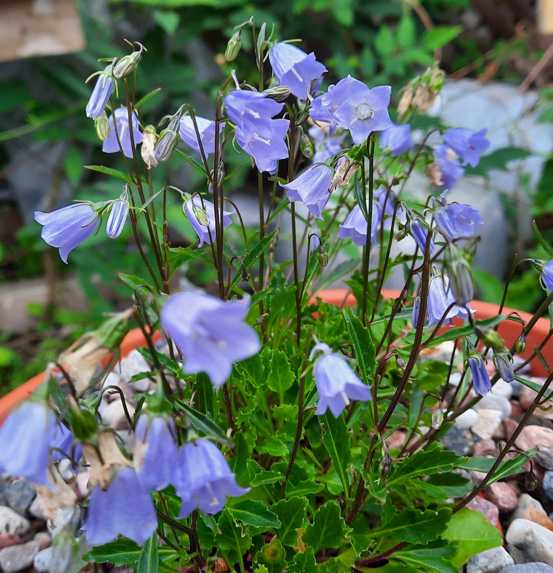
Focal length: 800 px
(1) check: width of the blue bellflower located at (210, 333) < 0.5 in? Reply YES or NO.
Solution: NO
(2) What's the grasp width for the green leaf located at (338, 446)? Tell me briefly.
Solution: Best guess: 0.4 in.
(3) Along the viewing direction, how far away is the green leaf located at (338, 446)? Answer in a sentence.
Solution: Its depth is about 11.5 in.
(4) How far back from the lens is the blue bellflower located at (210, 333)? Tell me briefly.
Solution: Somewhere near 8.3 in.
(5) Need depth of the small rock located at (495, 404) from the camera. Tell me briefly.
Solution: 15.3 in, roughly.
